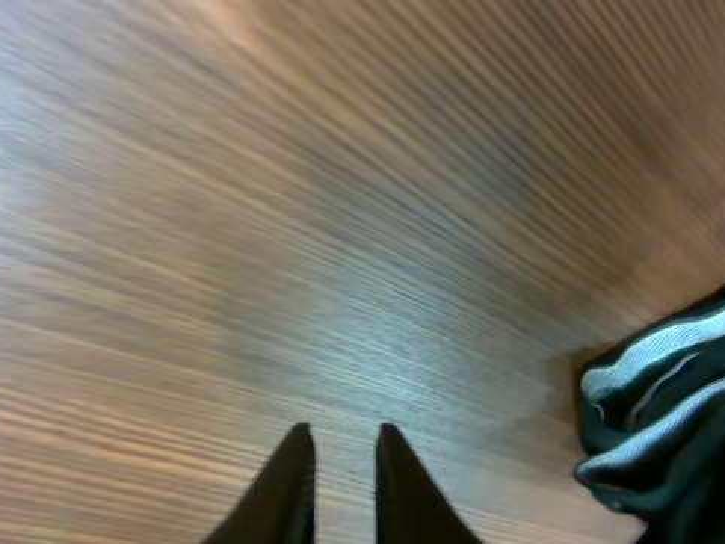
Length of the straight line joining the spot at pixel column 648, row 425 and the spot at pixel column 278, row 318, in centimeters? Leave out the unit.
18.9
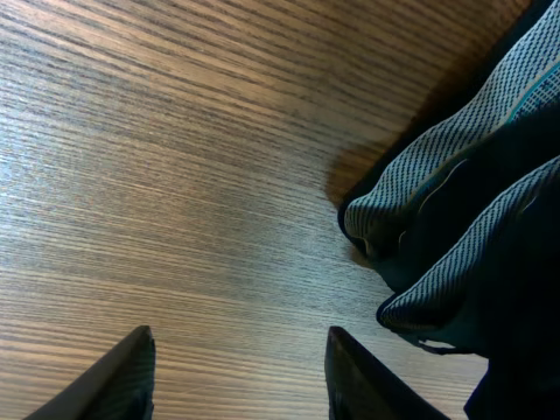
Length of the straight line joining the spot at pixel column 540, row 225 and the spot at pixel column 323, row 61, in centimeters? Leave out the unit.
10.1
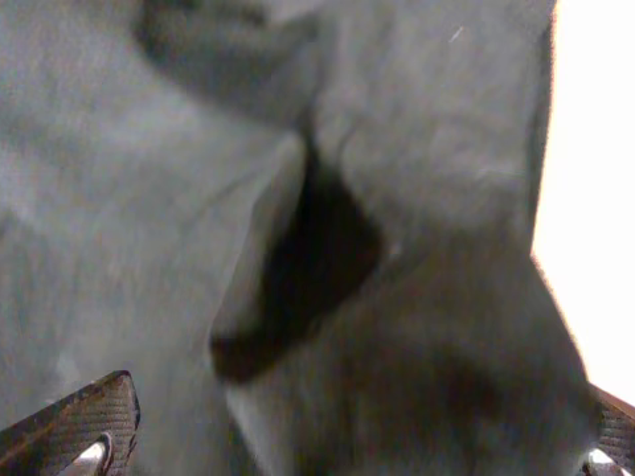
Length of the straight line joining the spot at pixel column 142, row 448 and the spot at pixel column 614, row 377, in centimeters? Leave out the unit.
24.7
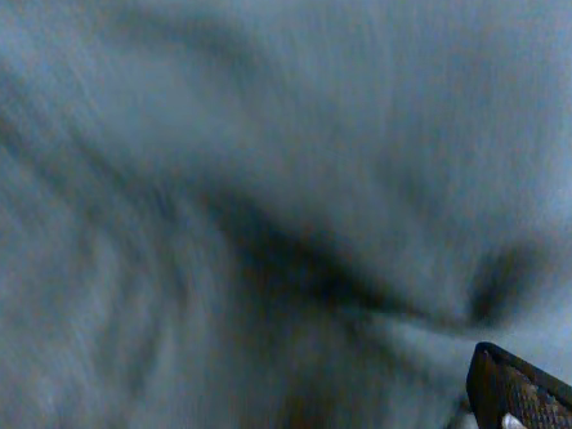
Length of the straight line joining the spot at pixel column 515, row 392 and the spot at pixel column 514, row 423, in centimeters? Leave out the unit.
0.8
